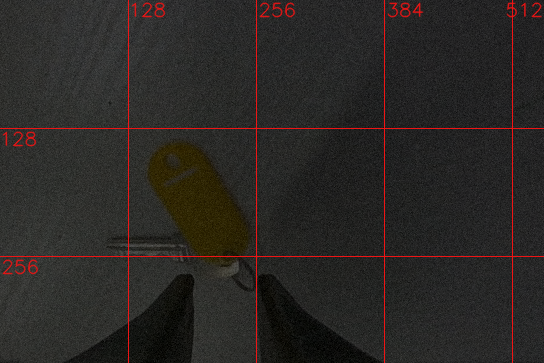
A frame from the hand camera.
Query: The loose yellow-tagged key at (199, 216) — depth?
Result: Depth: 162 millimeters.
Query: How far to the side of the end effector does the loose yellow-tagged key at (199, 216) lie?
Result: From here, 9 millimeters to the left.
